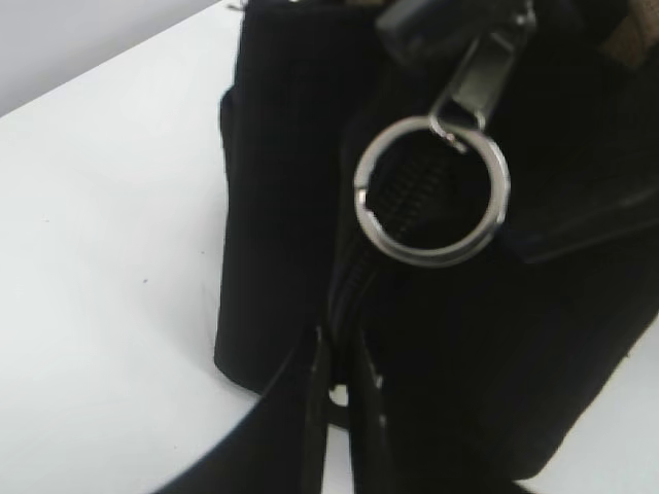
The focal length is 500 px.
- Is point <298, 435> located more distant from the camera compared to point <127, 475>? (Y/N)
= N
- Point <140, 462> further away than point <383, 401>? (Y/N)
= Y
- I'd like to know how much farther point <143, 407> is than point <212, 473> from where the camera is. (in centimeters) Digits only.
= 12.4
